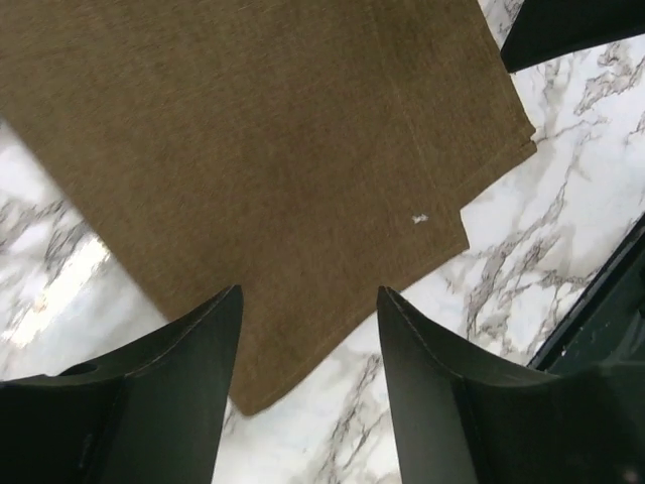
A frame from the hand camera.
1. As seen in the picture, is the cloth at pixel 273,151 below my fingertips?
No.
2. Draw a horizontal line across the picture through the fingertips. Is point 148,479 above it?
No.
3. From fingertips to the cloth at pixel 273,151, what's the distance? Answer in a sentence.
I estimate 11.2 centimeters.
